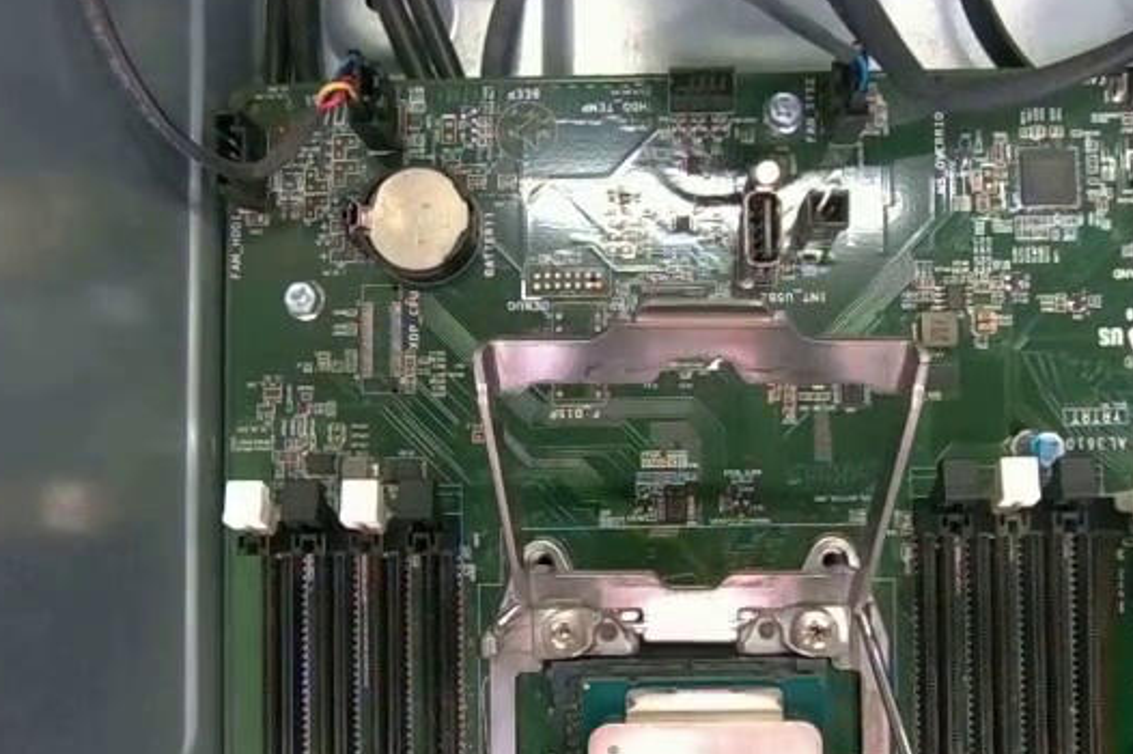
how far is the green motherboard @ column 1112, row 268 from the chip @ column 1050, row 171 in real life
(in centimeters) Roughly 2.3 centimeters.
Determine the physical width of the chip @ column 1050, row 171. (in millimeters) Maybe 11 millimeters.
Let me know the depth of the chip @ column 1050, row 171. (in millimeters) Roughly 166 millimeters from the viewpoint.
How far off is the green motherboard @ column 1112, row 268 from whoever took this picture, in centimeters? Approximately 16.6 centimeters.
